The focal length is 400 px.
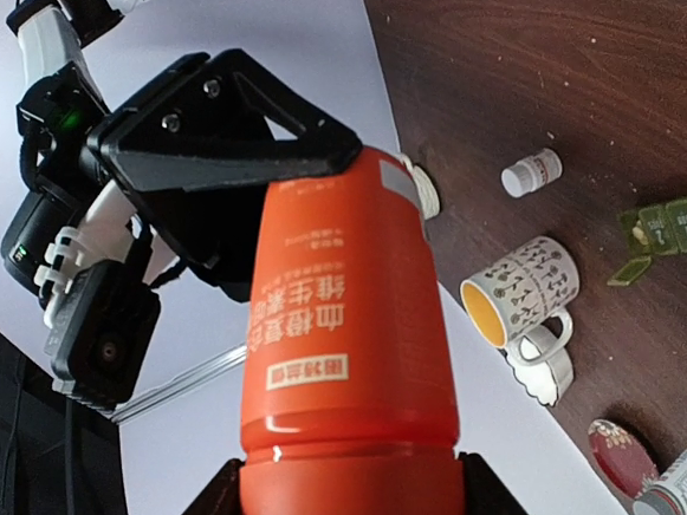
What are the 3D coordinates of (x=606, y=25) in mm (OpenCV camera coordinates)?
(192, -173, 216)

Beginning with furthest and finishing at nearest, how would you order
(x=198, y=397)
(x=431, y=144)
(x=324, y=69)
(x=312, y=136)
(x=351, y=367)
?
(x=198, y=397), (x=324, y=69), (x=431, y=144), (x=312, y=136), (x=351, y=367)

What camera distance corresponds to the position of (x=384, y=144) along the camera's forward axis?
0.789 m

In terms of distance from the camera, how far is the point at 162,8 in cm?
48.0

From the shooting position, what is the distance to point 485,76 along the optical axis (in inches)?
15.33

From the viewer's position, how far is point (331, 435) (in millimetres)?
71

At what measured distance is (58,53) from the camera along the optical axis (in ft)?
0.802

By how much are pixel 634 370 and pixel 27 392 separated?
369.9 cm

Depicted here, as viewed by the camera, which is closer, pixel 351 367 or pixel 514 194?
pixel 351 367

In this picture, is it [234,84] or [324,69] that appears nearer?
[234,84]

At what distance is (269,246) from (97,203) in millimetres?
97

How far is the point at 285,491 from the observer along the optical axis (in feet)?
0.213

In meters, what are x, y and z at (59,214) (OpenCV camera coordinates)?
(-0.156, -0.025, 0.181)

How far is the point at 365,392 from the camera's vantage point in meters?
0.074

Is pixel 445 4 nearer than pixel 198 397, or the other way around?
pixel 445 4

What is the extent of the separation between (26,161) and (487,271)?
42.5 cm

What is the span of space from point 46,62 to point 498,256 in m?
0.608

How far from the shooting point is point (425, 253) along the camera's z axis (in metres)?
0.104

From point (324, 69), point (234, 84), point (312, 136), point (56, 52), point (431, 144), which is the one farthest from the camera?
point (324, 69)

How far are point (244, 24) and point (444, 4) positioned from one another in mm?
328

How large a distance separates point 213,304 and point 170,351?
7.12 inches

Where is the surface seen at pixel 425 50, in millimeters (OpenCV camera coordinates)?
(106, -274, 470)

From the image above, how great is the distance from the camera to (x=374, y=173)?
0.356ft
